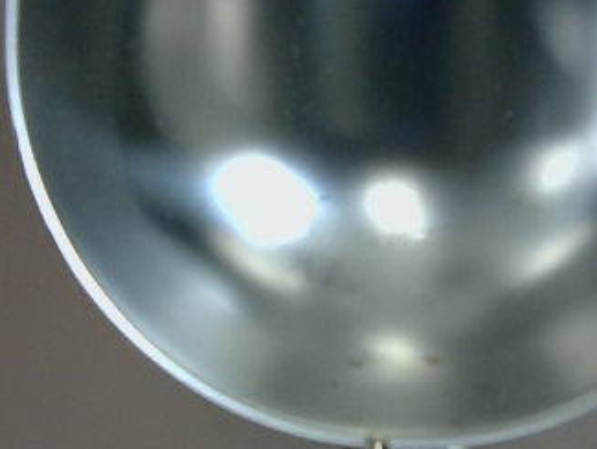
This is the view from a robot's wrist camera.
Q: Taking 15 cm as the threshold, is pixel column 28, row 300 beyond it from the camera?
A: Yes
Q: How much distance separates the camera from pixel column 283, row 284?
A: About 13.3 cm
Q: Give the depth of pixel column 355, row 207 relative to the camera.
A: About 13.7 cm
Q: Is pixel column 461, row 10 in excess of 9 cm from the lens?
A: Yes
Q: What distance is pixel column 298, row 50 from the camera at?
A: About 13.9 cm
